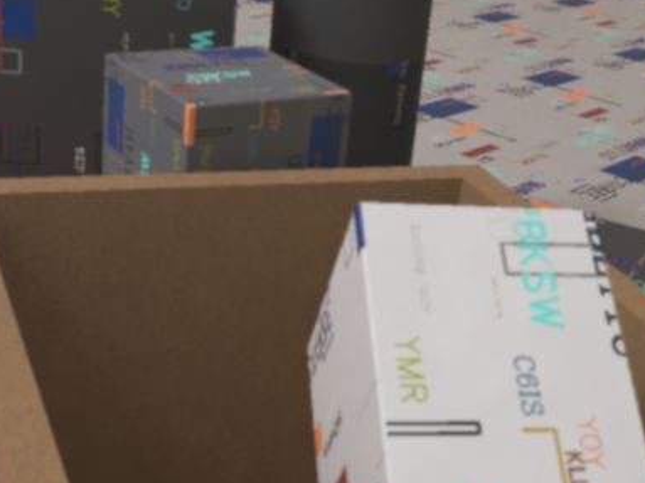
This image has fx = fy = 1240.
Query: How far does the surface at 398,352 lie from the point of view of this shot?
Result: Somewhere near 27.5 cm.
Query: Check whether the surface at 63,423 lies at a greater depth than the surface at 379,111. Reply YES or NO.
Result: NO
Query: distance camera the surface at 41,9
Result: About 60.2 cm.
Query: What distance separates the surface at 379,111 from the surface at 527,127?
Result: They're about 48.4 cm apart.
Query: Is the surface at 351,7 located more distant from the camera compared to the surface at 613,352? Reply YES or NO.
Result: YES
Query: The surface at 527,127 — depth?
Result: Depth: 113.3 cm.
